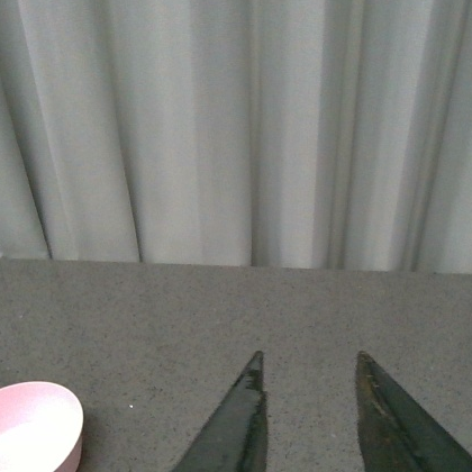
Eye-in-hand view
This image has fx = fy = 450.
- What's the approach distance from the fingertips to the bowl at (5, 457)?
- 17.8 centimetres
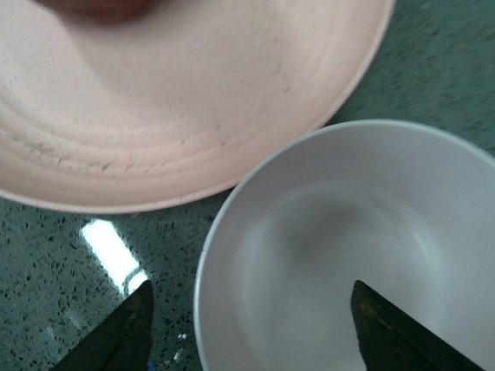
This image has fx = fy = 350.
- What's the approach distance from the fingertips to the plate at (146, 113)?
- 8.2 centimetres
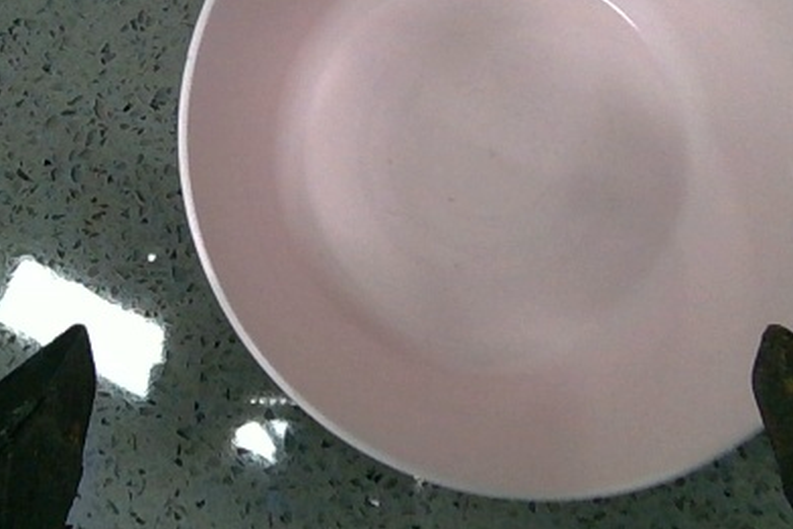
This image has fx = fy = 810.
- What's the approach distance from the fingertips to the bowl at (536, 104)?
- 8.4 centimetres
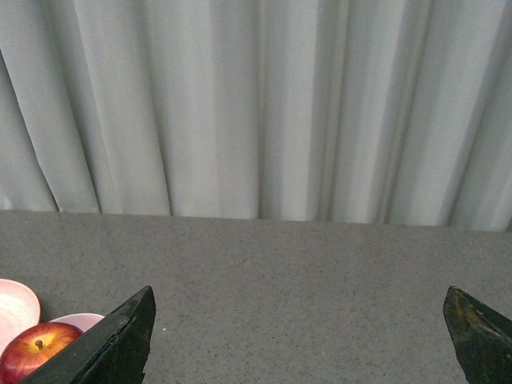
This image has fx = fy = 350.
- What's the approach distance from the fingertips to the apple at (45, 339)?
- 14.6 centimetres
